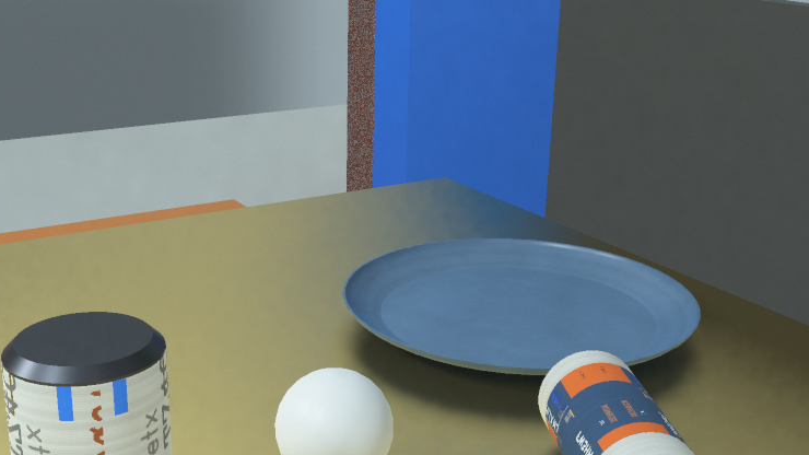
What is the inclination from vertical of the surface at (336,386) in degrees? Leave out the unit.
70
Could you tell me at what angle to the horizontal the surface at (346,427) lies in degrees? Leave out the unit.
63
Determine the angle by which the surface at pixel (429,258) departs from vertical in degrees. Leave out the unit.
62
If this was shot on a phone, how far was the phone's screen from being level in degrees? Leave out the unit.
72
